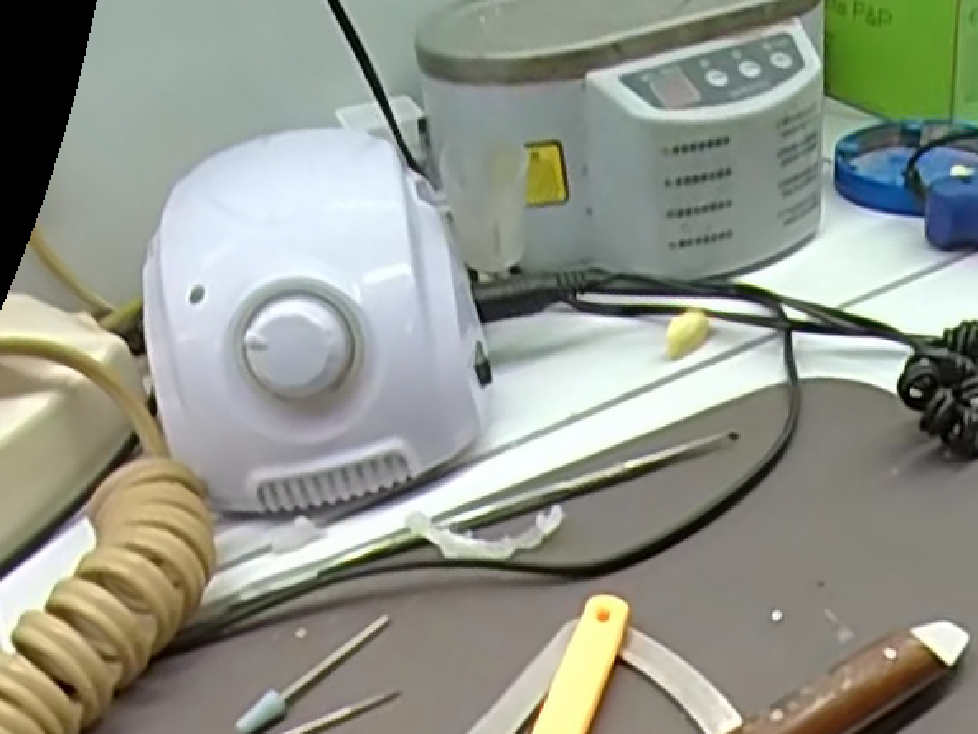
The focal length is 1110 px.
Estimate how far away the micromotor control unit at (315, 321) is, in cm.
38.2
